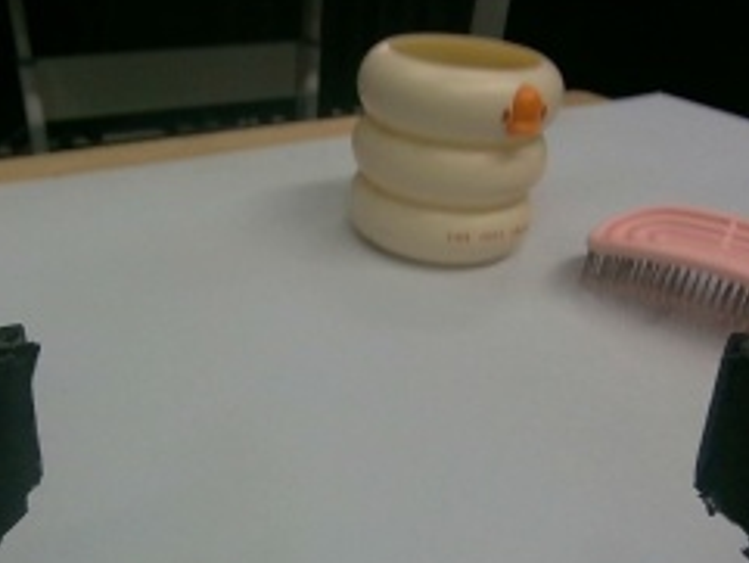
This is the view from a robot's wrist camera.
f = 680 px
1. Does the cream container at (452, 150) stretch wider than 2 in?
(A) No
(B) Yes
(B) Yes
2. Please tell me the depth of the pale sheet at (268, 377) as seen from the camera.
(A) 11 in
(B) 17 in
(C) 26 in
(A) 11 in
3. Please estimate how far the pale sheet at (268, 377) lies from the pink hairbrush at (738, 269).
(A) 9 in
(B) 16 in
(A) 9 in
